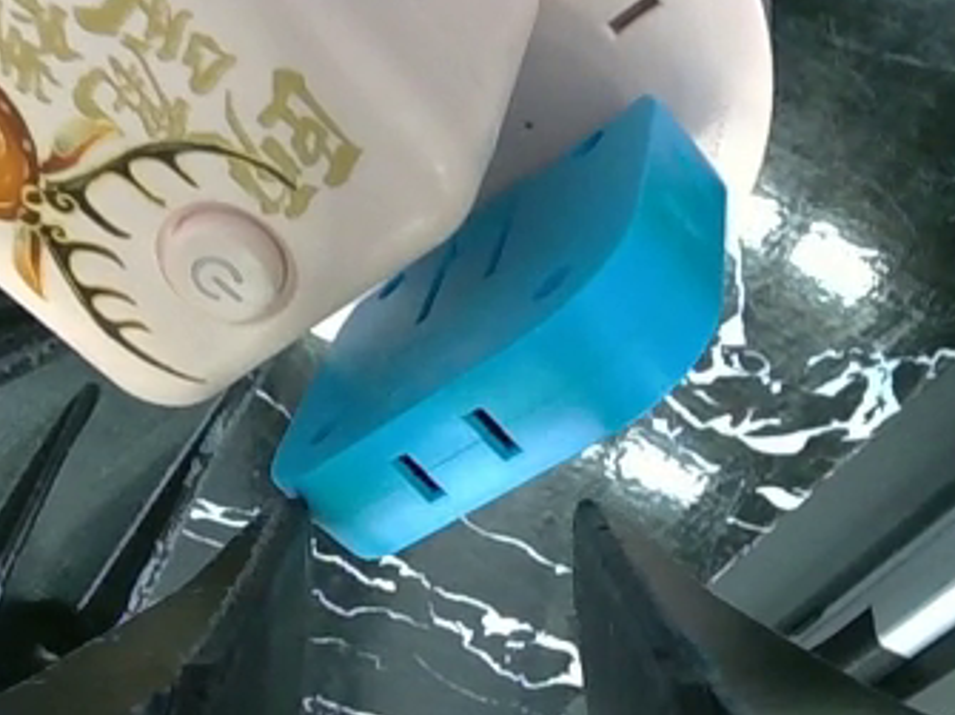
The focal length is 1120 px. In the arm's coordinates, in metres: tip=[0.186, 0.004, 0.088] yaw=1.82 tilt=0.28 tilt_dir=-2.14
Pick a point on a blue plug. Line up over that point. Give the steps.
Blue plug: at (568, 309)
Where the gripper would land: (442, 530)
Offset right in the picture: about 0.015 m
Offset up in the picture: about 0.039 m
Picture right, in the arm's axes = (cos(yaw), sin(yaw)) = (cos(1.82), sin(1.82)) = (-0.247, 0.969)
Picture up, in the arm's axes = (-sin(yaw), cos(yaw)) = (-0.969, -0.247)
Move = offset right * picture right + offset up * picture up = 0.015 * (-0.247, 0.969) + 0.039 * (-0.969, -0.247) = (-0.041, 0.005) m
New position = tip + move = (0.186, 0.004) + (-0.041, 0.005) = (0.145, 0.009) m
Length of the move = sqrt((-0.041)^2 + 0.005^2) = 0.041 m
Lined up to begin with (within 0.02 m)? 0.041 >= 0.02, so no
